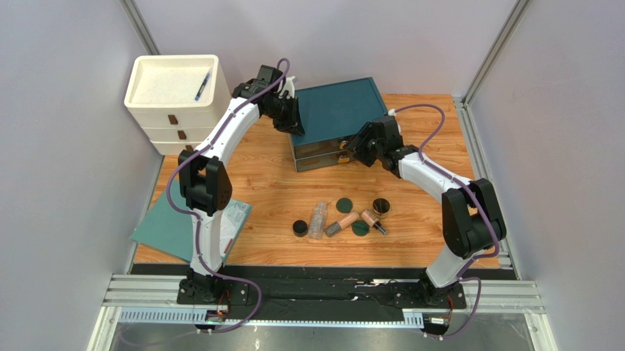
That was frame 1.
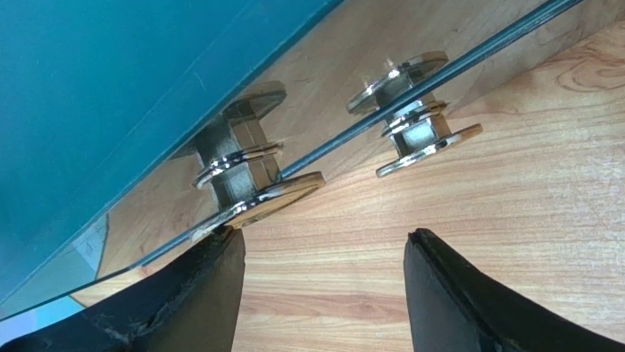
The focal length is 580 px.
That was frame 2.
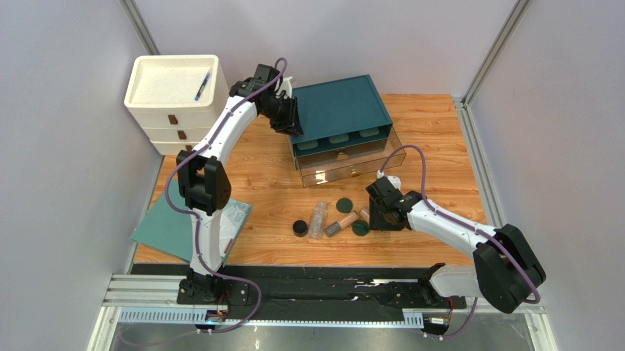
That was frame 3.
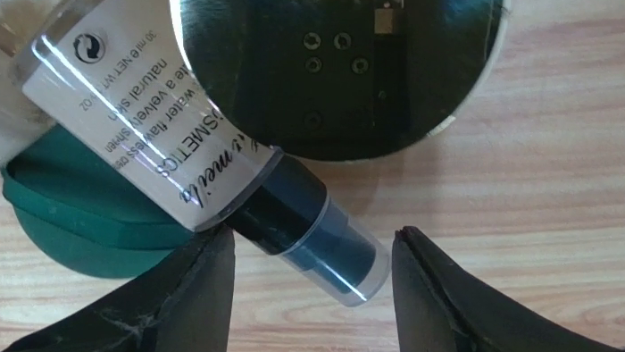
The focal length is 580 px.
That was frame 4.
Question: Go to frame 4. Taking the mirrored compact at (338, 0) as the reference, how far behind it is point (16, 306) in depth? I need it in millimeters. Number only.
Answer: 86

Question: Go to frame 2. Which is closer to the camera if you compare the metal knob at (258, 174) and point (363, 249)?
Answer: metal knob at (258, 174)

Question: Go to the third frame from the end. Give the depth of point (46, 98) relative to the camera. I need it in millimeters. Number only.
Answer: 154

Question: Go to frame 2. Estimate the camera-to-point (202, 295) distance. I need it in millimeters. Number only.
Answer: 112

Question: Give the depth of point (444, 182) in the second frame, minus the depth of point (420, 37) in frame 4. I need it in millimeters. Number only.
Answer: 153

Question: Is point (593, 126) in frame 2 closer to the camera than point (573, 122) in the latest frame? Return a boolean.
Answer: False

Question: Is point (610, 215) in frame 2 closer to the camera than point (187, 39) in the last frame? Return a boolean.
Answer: False

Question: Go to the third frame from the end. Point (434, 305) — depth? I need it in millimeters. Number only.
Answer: 107

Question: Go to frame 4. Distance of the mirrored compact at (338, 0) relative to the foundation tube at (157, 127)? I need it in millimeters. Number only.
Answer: 43

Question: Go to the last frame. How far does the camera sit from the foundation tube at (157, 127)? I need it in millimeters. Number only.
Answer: 113

